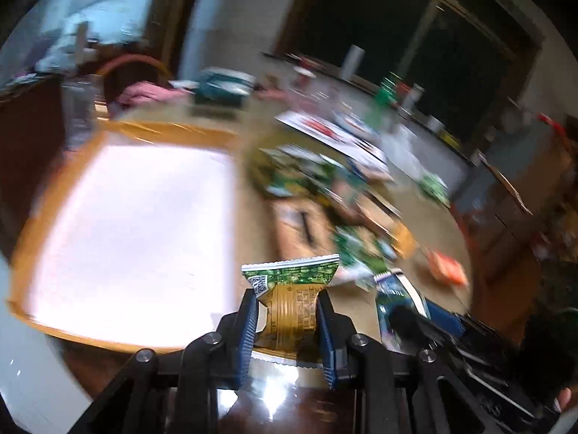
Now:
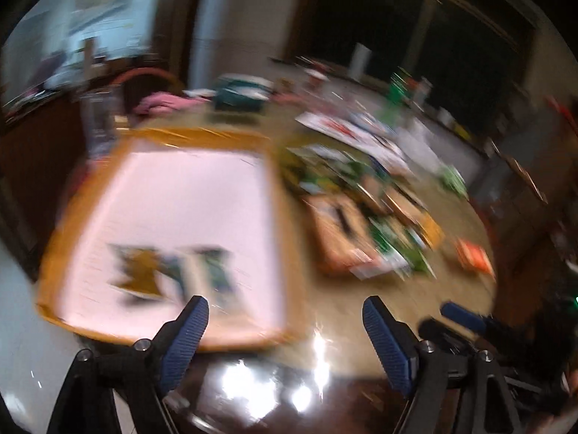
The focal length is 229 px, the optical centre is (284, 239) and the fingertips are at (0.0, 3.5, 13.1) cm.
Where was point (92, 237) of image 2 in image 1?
[61, 231]
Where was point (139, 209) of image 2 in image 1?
[105, 205]
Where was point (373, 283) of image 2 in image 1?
[335, 293]
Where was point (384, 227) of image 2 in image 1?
[351, 235]
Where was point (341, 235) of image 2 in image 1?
[302, 242]
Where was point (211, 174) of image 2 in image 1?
[178, 172]
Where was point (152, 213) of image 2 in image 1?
[116, 210]
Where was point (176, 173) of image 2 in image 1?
[145, 169]
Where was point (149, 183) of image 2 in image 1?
[117, 178]
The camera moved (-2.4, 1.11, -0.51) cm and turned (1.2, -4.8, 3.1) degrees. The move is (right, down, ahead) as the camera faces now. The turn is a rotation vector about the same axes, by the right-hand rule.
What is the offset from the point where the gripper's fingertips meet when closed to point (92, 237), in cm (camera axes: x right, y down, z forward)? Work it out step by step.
In image 1: (61, 231)
Lens distortion: too large to triangulate
Depth ≈ 18.5 cm
Right of the camera ≈ -21.1 cm
Down from the camera ≈ -0.2 cm
From the fingertips = (right, down, depth) − fingertips = (-21.1, -0.2, 18.5) − (0.0, 3.5, 13.1) = (-21.1, -3.7, 5.4) cm
Between the fingers? no
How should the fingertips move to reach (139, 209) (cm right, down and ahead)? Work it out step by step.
In image 1: (105, 205)
Lens distortion: too large to triangulate
Depth ≈ 22.7 cm
Right of the camera ≈ -17.0 cm
Down from the camera ≈ -3.4 cm
From the fingertips = (right, down, depth) − fingertips = (-17.0, -3.4, 22.7) − (0.0, 3.5, 13.1) = (-17.0, -6.9, 9.6) cm
Between the fingers? no
